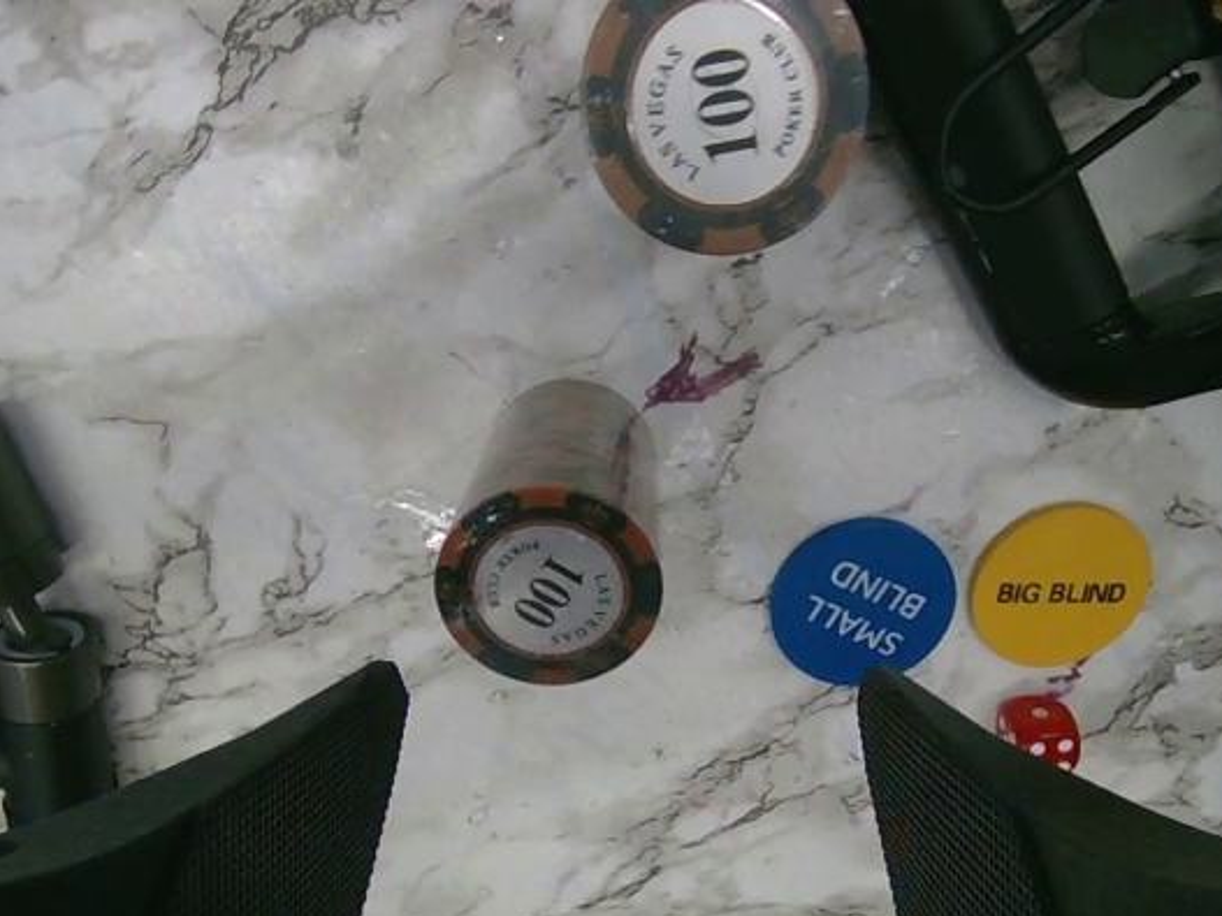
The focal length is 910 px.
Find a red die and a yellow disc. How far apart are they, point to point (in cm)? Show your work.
Red die: pixel (1037, 724), depth ≈ 24.7 cm
Yellow disc: pixel (1063, 580), depth ≈ 23.6 cm
Difference in the image plane ≈ 3.9 cm
Depth difference = 24.7 - 23.6 = 1.1 cm
Distance = √(difference in the image plane² + depth difference²) = √(3.9² + 1.1²) = 4.1 cm
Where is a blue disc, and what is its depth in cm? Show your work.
Location: (866, 590)
Opposite edges: (774, 626), (951, 572)
Span in pixels = √((951 - 774)² + (626 - 572)²) = 185 px
Physical span ≈ 4.8 cm
Depth = focal length · physical span / span in pixels = 910 · 4.8 / 185 = 23.6 cm
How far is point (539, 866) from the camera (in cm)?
27.9
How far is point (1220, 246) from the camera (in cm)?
20.2
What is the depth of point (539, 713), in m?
0.252
